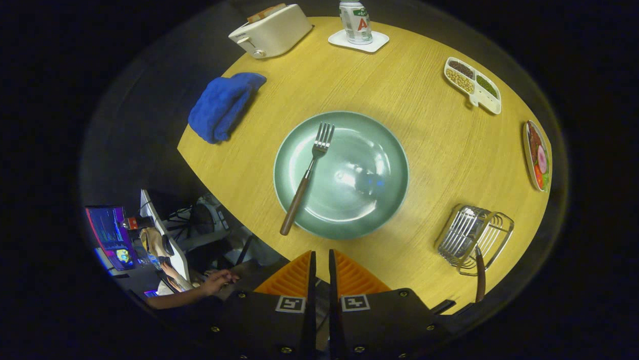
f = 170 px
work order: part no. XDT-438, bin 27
what is distance of the spot at pixel 240,220 to the camera
Answer in a sentence. Answer: The distance between the lens and the spot at pixel 240,220 is 12.2 inches.
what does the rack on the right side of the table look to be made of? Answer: shiny metal wire
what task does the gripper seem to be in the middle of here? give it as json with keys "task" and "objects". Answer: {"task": "setting or clearing a table", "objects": ["fork", "plate", "blue cloth", "can", "wire rack"]}
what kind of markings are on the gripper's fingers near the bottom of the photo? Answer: they have black and white square tags that look like fiducial markers.
What distance separates the spot at pixel 299,164 from the camera? Answer in a sentence. Answer: The spot at pixel 299,164 lies at roughly 10.5 inches from the camera.
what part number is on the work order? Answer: XDT-438
Where along the depth axis is the fork at 307,176, counting from the camera? Answer in a sentence. Answer: The z-distance from the camera to the fork at 307,176 is 10.0 inches.
